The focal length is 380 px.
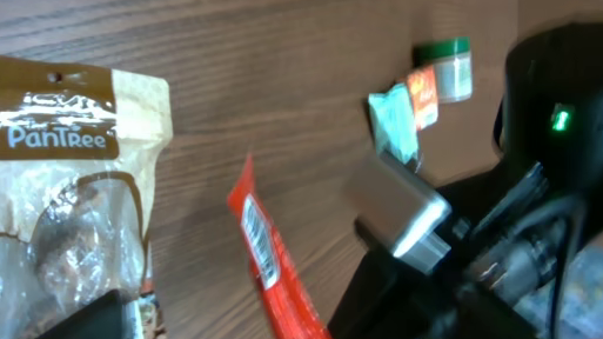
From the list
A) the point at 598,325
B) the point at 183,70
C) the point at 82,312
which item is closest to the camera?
the point at 82,312

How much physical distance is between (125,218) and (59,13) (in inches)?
5.58

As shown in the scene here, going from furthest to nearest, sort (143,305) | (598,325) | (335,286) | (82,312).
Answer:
1. (598,325)
2. (335,286)
3. (143,305)
4. (82,312)

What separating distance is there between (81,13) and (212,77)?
4.18 inches

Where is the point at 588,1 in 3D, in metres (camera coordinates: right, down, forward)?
(0.544, -0.318, 0.751)

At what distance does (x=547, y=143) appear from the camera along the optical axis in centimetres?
17.4

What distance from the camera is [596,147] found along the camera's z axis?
16.8cm

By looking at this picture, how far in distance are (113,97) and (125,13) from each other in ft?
0.21

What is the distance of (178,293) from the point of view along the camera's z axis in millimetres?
315

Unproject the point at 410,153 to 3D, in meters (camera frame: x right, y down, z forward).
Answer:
(0.146, -0.021, 0.521)

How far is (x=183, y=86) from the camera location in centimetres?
30.6

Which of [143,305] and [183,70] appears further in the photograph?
[183,70]

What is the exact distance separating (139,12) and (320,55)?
19.9 cm

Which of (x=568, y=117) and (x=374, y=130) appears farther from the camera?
(x=374, y=130)

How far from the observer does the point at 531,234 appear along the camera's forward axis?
0.19 meters

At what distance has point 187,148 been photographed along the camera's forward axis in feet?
1.02

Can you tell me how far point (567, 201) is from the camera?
188 millimetres

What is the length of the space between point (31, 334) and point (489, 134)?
0.80 metres

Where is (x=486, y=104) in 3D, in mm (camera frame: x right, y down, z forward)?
(356, -126, 755)

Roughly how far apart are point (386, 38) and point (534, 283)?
38.4cm

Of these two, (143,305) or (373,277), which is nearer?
(373,277)

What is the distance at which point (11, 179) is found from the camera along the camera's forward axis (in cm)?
20.5

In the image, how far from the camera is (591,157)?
0.564ft
